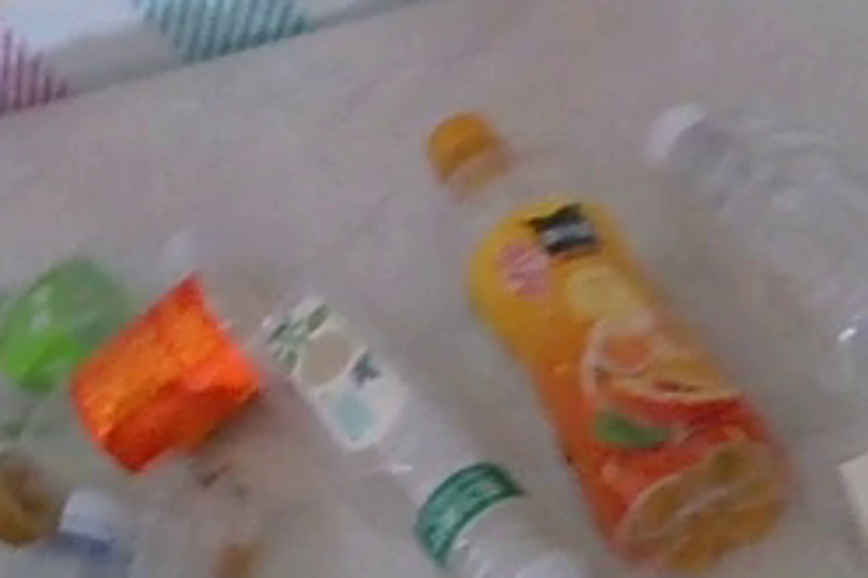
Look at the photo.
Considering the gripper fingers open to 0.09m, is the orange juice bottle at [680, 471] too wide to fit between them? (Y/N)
N
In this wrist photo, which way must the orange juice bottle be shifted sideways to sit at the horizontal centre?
Left
